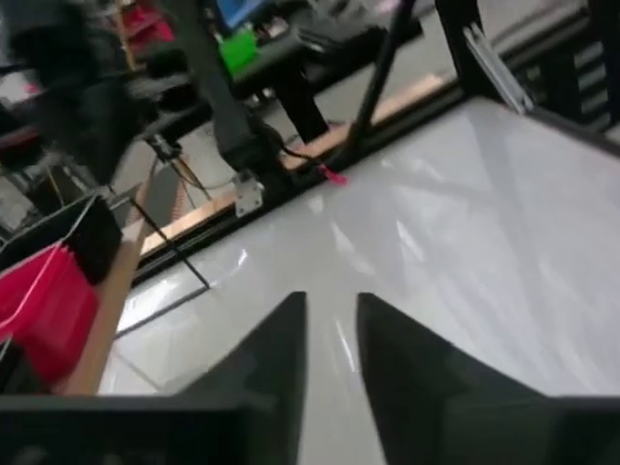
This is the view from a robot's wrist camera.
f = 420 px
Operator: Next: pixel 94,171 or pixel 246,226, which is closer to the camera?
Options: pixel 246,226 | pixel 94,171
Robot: pixel 94,171
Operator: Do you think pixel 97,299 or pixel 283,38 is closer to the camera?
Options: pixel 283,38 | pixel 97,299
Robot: pixel 97,299
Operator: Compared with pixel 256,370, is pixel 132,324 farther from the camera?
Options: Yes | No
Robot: Yes
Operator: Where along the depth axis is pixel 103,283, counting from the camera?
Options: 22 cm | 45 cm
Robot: 45 cm
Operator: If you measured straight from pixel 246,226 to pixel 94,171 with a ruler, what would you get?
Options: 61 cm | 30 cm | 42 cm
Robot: 42 cm
